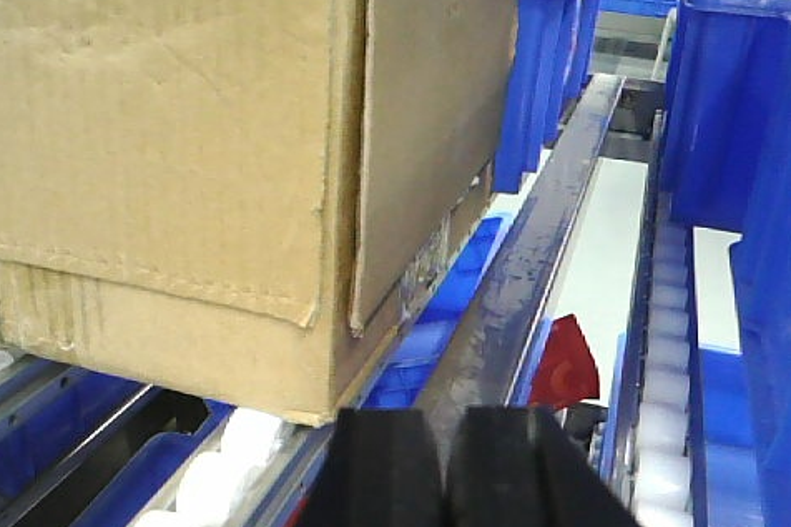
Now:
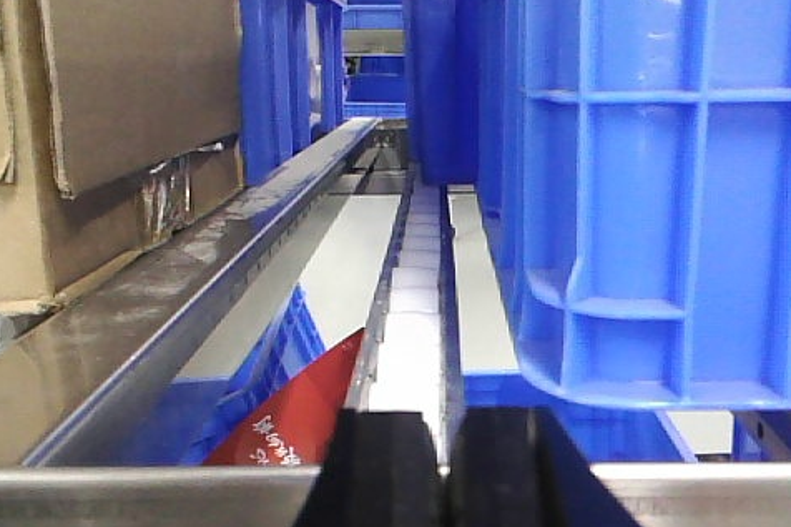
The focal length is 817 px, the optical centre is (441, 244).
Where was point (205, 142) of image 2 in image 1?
[465, 188]
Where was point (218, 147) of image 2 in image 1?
[475, 181]
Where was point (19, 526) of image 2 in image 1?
out of view
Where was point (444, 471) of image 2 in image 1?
on the gripper
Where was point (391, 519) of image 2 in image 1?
on the gripper
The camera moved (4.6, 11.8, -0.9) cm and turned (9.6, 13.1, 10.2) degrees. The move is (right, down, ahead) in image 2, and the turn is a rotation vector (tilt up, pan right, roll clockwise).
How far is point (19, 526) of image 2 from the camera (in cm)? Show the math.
Same point in image 1: out of view, so can't triangulate
Depth by eye ≈ 16.8 cm
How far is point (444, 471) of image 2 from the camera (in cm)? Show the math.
Same point in image 1: it moves with the camera, so can't triangulate
Depth by eye ≈ 9.8 cm
